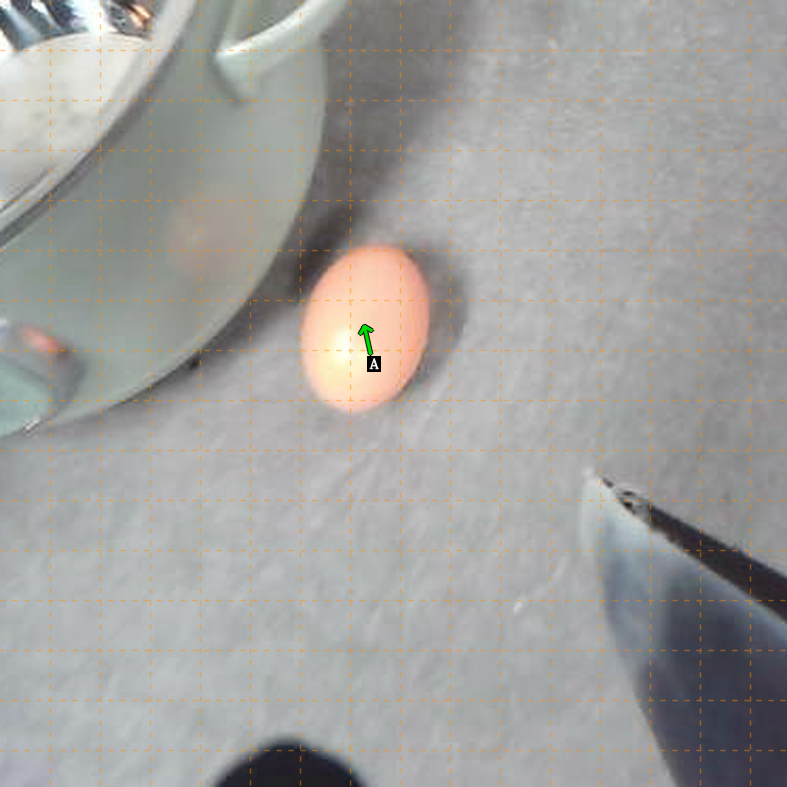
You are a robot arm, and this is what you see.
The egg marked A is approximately 4.3cm in width.
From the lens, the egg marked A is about 31.5cm away.
